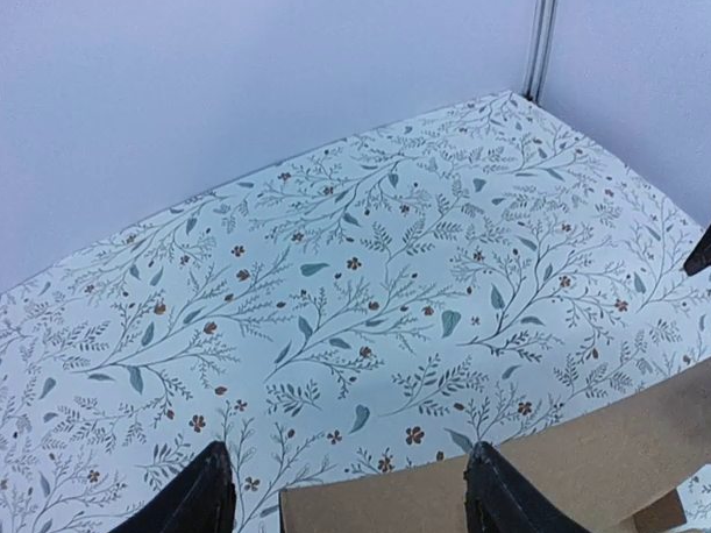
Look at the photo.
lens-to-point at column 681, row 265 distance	16 in
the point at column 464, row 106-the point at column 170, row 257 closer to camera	The point at column 170, row 257
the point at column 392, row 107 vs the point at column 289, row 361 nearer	The point at column 289, row 361
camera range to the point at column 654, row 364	13 in
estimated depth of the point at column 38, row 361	15 in
